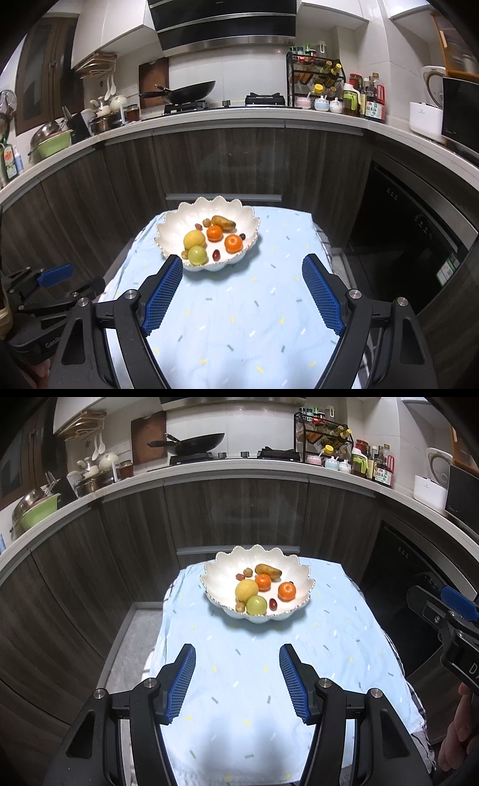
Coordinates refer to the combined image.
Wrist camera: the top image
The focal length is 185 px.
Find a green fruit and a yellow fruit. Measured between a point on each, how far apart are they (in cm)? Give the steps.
Green fruit: pixel (197, 255), depth ≈ 41.8 cm
Yellow fruit: pixel (194, 239), depth ≈ 45.1 cm
Offset in the image plane ≈ 3.5 cm
Depth offset = 45.1 - 41.8 = 3.3 cm
Distance = √(offset in the image plane² + depth offset²) = √(3.5² + 3.3²) = 4.8 cm
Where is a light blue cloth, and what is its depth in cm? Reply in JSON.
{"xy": [239, 314], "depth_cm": 32.5}
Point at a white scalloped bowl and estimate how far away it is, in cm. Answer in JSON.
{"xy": [173, 224], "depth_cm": 52.9}
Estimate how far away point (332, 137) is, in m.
0.665
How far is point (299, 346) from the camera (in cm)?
25.1
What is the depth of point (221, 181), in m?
0.832
